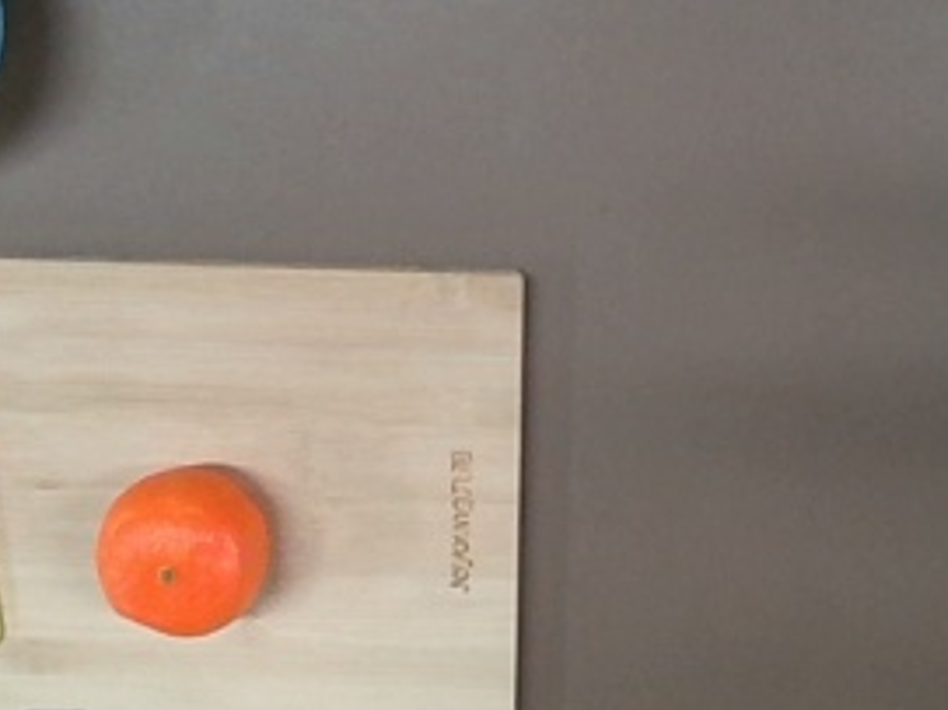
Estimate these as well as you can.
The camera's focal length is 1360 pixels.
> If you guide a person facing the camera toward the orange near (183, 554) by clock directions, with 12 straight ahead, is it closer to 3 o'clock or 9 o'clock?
3 o'clock
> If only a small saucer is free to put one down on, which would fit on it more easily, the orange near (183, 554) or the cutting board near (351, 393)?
the orange
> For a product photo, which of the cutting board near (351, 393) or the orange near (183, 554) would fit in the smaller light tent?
the orange
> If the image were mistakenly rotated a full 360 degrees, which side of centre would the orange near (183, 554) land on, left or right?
left
